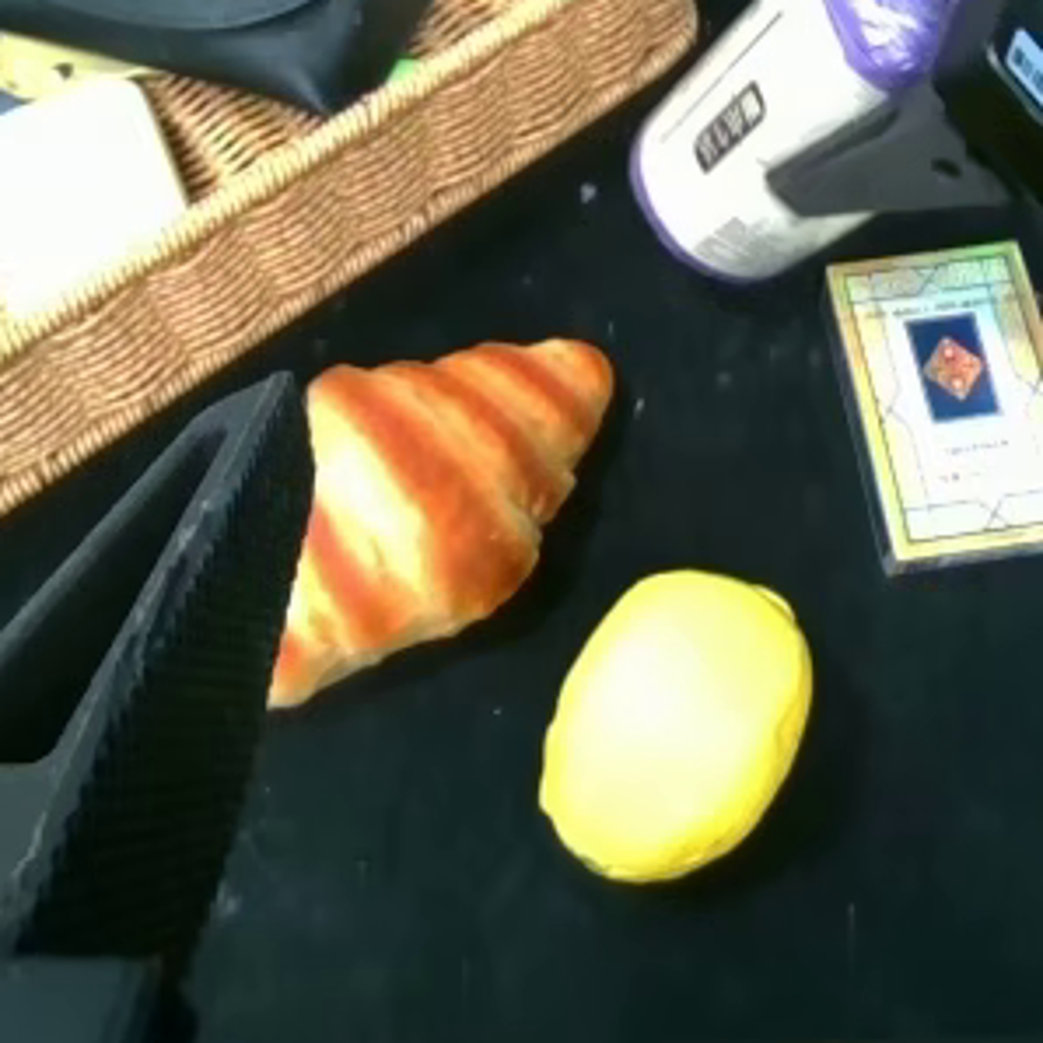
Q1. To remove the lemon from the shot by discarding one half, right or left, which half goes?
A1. Right.

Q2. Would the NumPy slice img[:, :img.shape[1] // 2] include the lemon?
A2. No.

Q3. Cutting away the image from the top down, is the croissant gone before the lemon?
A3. Yes.

